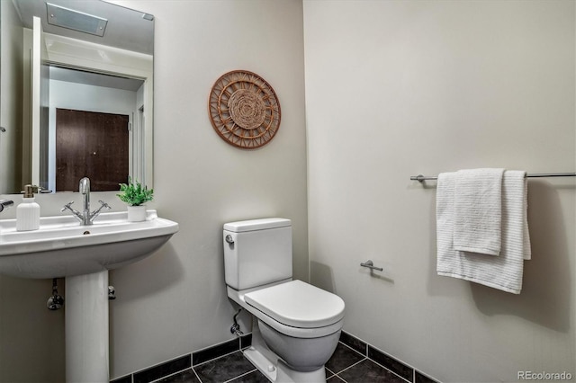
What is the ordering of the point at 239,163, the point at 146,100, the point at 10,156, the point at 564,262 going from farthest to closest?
1. the point at 239,163
2. the point at 146,100
3. the point at 10,156
4. the point at 564,262

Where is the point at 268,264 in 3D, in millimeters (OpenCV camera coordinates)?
(-114, 433, 1758)

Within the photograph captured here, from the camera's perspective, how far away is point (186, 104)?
169 cm

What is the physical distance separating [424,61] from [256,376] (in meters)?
1.85

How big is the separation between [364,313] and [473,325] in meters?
0.61

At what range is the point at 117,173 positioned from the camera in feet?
5.02

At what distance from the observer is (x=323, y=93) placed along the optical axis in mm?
2027

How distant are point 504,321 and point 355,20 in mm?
1731

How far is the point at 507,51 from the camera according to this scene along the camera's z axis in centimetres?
119

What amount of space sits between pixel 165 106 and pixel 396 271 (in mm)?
1538

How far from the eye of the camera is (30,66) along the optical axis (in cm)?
132

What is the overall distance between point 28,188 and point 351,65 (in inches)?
69.0

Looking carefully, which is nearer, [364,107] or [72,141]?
[72,141]

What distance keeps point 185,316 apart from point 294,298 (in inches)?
26.3

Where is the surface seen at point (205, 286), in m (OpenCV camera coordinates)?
(-0.48, 0.56, 1.75)

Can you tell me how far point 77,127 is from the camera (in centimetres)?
143

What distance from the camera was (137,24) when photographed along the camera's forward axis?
1.57 m

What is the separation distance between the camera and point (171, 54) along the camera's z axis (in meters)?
1.64

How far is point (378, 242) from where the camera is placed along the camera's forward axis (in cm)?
168

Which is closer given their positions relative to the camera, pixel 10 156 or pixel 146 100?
pixel 10 156

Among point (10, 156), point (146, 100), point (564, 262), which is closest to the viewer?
point (564, 262)

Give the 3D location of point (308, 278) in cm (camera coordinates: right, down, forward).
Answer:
(15, 64, 220)

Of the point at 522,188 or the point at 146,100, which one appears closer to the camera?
the point at 522,188
